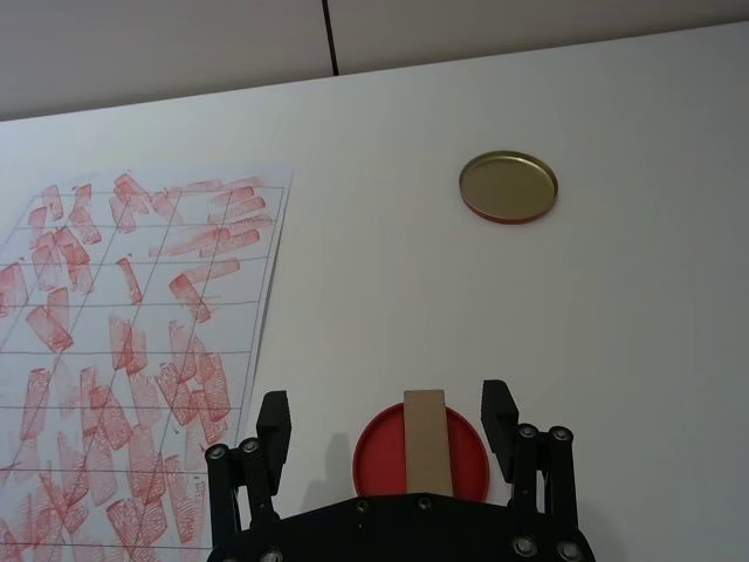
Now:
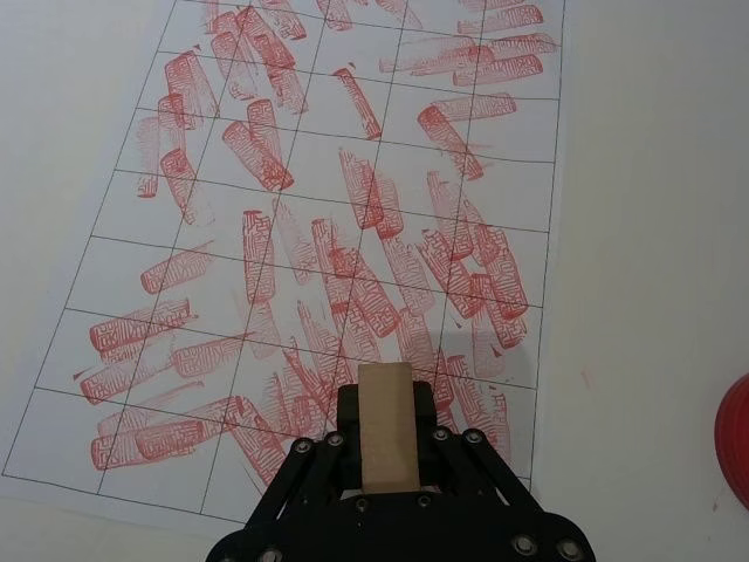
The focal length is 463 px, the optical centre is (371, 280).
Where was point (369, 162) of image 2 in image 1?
[129, 320]
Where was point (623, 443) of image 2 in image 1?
[296, 509]
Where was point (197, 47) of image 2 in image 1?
[21, 259]
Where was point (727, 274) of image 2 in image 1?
[386, 362]
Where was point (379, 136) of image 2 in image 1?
[140, 301]
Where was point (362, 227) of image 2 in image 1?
[116, 369]
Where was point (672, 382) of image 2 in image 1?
[338, 453]
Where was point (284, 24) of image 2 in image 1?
[87, 234]
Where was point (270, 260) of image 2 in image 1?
[44, 404]
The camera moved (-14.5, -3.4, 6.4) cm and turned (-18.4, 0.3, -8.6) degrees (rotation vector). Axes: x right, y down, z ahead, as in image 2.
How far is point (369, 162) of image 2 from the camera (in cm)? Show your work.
Match in image 1: (129, 320)
Lens distortion: small
Without the rotation = (129, 320) rotated by (18.4, -0.3, 8.6) degrees = (125, 131)
Parallax in x = 125 - 369 = -244 px
Pixels from centre = 125 - 371 = -246 px
Depth = (focal length * move right - pixels from centre * move ahead) / parallax = (463 * (-14.5) - (-246) * 6.4) / (-244) = (-6713.5 - (-1574.4)) / (-244) = -5139.1 / (-244) = 21.1 cm
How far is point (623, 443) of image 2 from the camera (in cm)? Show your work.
Match in image 1: (296, 509)
Lens distortion: small
Without the rotation = (296, 509) rotated by (18.4, -0.3, 8.6) degrees = (281, 333)
Parallax in x = 281 - 623 = -342 px
Pixels from centre = 281 - 371 = -90 px
Depth = (focal length * move right - pixels from centre * move ahead) / parallax = (463 * (-14.5) - (-90) * 6.4) / (-342) = (-6713.5 - (-576)) / (-342) = -6137.5 / (-342) = 17.9 cm
